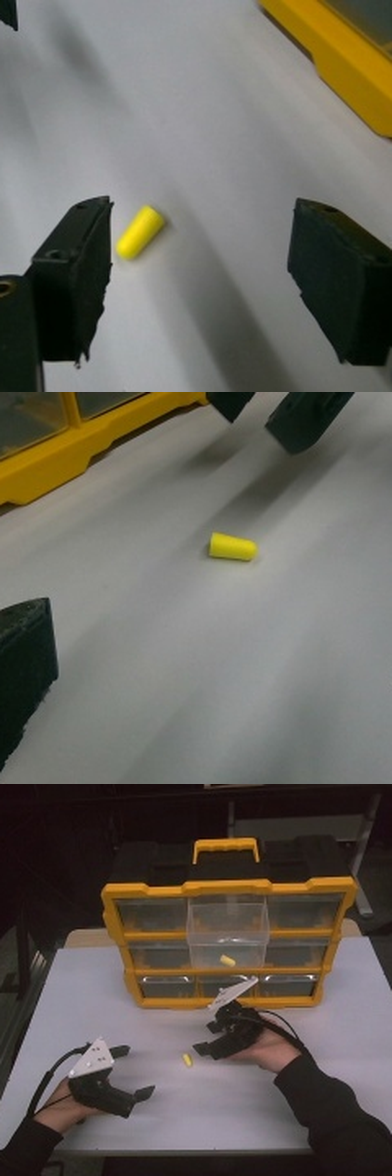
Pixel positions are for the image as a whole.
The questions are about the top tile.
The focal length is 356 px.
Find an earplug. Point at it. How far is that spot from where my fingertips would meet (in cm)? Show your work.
Where the fingertips would meet: pixel (194, 216), depth ≈ 11.2 cm
Earplug: pixel (139, 232), depth ≈ 15.6 cm
Ahead = object depth − fingertip depth = 15.6 − 11.2 = 4.4 cm
Right of the fingertips ≈ -2.0 cm
Down from the fingertips ≈ 1.0 cm
Total distance = √(ahead² + right² + down²) = √(4.4² + (-2.0)² + 1.0²) = 4.9 cm
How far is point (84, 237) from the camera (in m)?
0.077
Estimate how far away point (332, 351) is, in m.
0.133
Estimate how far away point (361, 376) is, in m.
0.127
